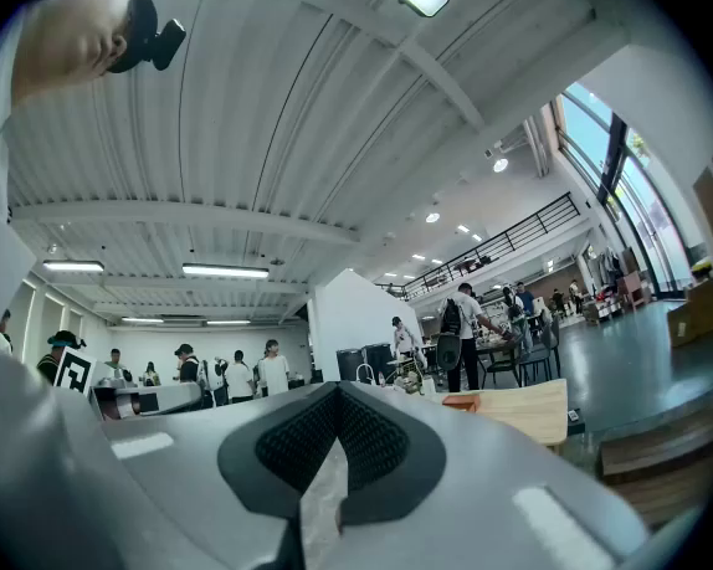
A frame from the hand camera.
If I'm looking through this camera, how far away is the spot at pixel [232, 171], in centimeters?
approximately 130.2 cm
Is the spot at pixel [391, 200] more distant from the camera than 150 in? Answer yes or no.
no
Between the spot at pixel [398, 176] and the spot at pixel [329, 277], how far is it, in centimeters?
approximately 205.9 cm
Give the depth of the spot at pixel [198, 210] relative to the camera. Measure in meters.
approximately 1.437 m
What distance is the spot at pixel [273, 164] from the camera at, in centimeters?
approximately 137.6 cm
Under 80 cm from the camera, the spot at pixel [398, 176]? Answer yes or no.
no
